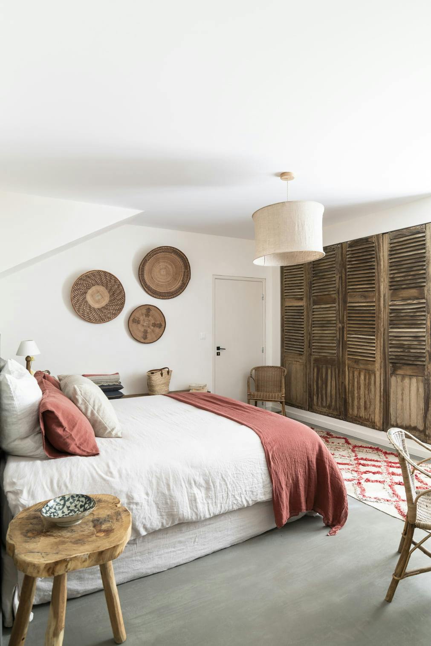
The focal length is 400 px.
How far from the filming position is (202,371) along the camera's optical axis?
5.28 meters

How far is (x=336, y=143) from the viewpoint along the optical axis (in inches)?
106

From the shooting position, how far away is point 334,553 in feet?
7.59

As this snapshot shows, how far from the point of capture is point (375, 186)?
3.54 meters

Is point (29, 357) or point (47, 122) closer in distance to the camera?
point (47, 122)

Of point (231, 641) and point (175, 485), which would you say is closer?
point (231, 641)

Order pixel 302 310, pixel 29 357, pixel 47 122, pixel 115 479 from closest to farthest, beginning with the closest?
pixel 115 479, pixel 47 122, pixel 29 357, pixel 302 310

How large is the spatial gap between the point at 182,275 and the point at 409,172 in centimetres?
281

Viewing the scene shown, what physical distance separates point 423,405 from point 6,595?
12.1 feet

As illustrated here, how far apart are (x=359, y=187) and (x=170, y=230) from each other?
2.38 m

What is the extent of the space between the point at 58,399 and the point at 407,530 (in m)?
1.92

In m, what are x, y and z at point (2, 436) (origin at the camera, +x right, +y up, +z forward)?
(-1.09, -0.58, 2.04)

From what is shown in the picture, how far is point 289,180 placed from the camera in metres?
3.31

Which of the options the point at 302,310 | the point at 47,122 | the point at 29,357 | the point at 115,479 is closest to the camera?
the point at 115,479

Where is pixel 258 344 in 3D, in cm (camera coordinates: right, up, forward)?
(63, -31, 579)

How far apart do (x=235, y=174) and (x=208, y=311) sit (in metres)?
2.39

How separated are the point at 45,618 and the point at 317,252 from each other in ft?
9.06

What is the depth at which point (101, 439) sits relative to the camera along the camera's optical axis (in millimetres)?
2387

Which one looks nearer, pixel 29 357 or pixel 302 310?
pixel 29 357

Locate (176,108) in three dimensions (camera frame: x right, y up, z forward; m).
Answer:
(-0.22, 1.20, 2.23)

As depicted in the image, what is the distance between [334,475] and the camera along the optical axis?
8.50 feet

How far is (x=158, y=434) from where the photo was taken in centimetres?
252

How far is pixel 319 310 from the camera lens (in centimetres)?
507
